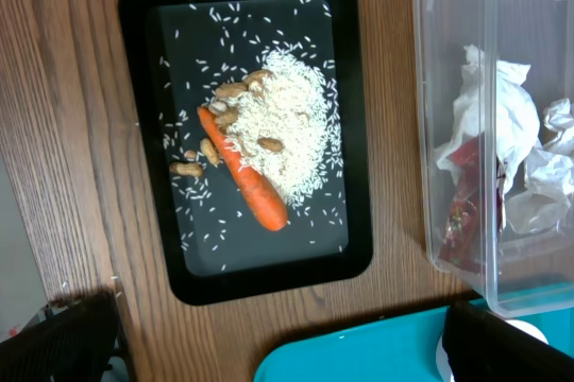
The black tray at <319, 253> — how far ahead of the fingertips along the approach axis, in cm?
=> 22.1 centimetres
How far in the gripper's pointing direction does the carrot at <265, 203> lie beyond the fingertips, in cm?
=> 20.5 centimetres
Are the gripper and the carrot at <265, 203> aligned to within 5 centimetres? Write 1 for yes and 0 for no.
=> 0
left or right of the gripper, the black tray at <319, 253>?
=> Right
